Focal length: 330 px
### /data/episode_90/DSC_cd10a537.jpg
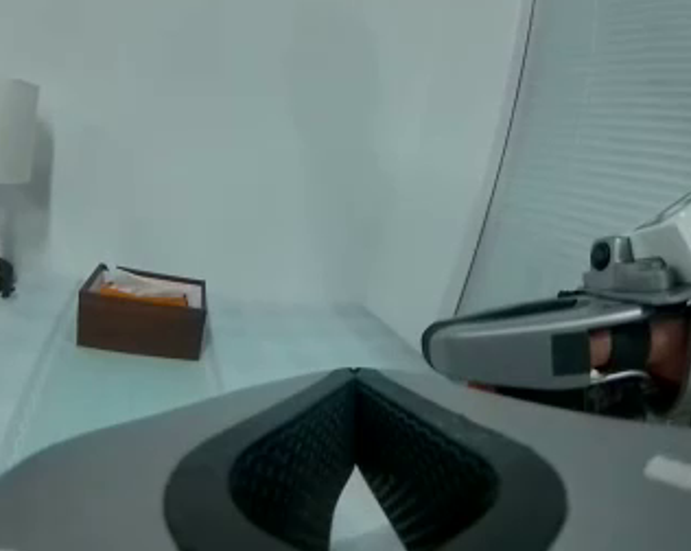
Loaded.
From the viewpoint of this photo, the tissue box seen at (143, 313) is 47.8 centimetres away.
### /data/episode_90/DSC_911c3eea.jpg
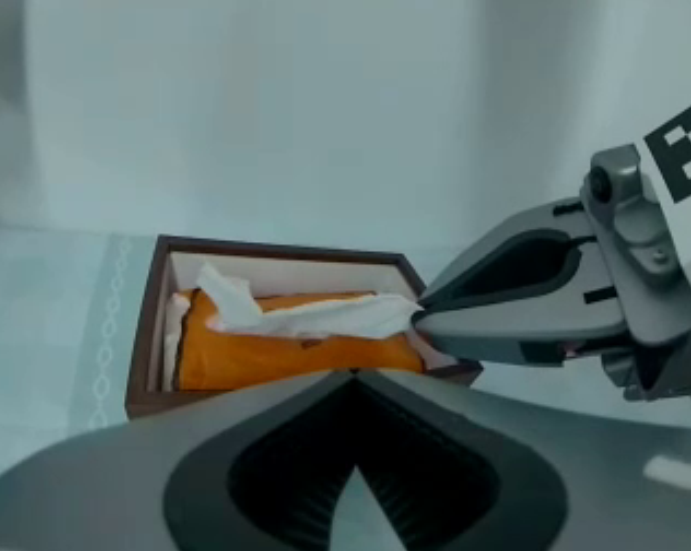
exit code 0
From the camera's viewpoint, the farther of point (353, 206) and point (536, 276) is point (353, 206).
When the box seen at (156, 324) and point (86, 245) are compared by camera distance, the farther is point (86, 245).
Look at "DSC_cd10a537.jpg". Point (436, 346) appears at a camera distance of 15.6 centimetres.
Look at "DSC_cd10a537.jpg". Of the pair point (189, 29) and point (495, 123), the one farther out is point (495, 123).
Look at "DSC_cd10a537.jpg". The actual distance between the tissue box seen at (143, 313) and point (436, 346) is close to 48.1 centimetres.
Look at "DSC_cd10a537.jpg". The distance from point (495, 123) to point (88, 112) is 88.8 centimetres.
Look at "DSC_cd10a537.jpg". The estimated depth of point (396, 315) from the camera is 90.8 centimetres.
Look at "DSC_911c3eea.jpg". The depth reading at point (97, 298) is 26.8 centimetres.
